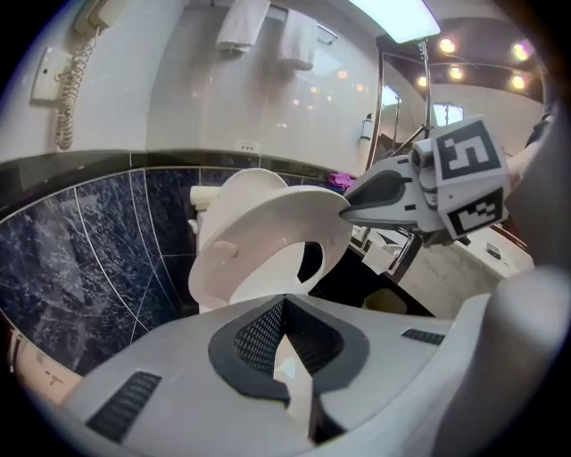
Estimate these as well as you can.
I'd like to know the distance between the spot at (227,157) and the spot at (318,105).
(1) 26 centimeters (2) 49 centimeters
=> 2
If I'm looking through this camera, how far away is the spot at (179,198)?
(1) 47 centimeters (2) 69 centimeters
=> 1
Can you tell me whether the spot at (178,232) or the spot at (278,327) is closer to the camera?
(1) the spot at (178,232) (2) the spot at (278,327)
=> 2
From the camera, how far is the spot at (227,157)?
(1) 10 centimeters (2) 48 centimeters (3) 22 centimeters (4) 5 centimeters
=> 2
Check which of the spot at (214,115) and the spot at (318,105) is farther from the camera.
(1) the spot at (214,115) (2) the spot at (318,105)
=> 2
Please tell me the depth of the spot at (277,145) as seen from the camera.
(1) 32 centimeters (2) 87 centimeters (3) 53 centimeters
=> 3
Next, the distance between the spot at (214,115) and the spot at (178,232).
(1) 51 centimeters (2) 82 centimeters (3) 133 centimeters
=> 1
